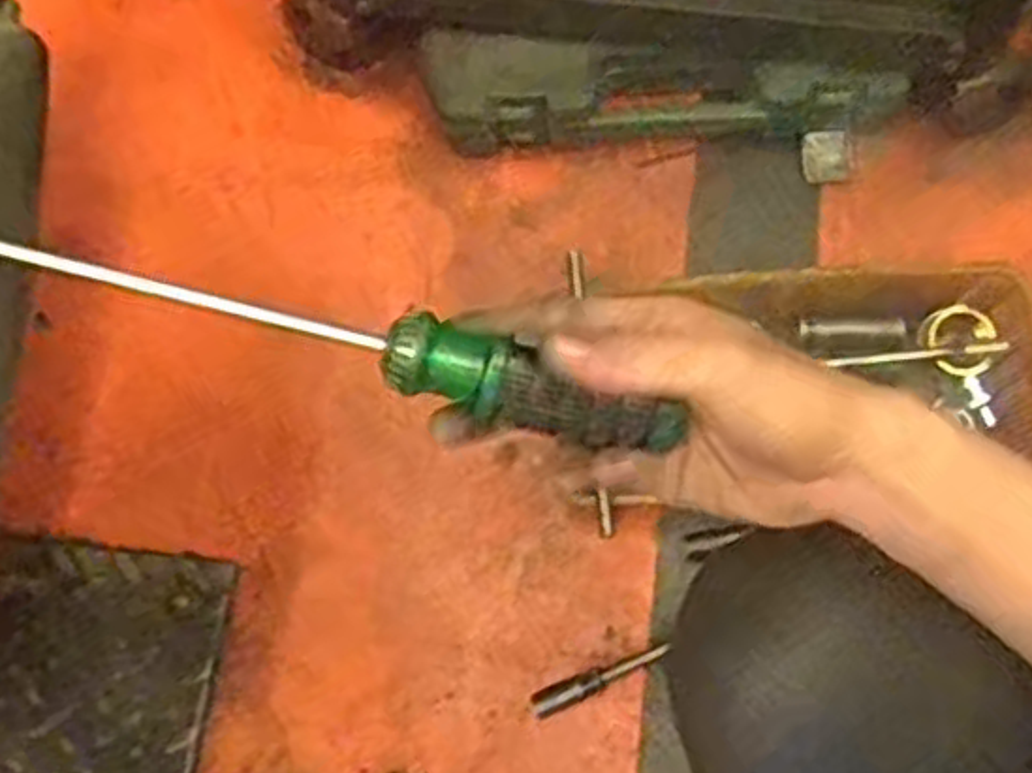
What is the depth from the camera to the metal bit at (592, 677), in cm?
75.5
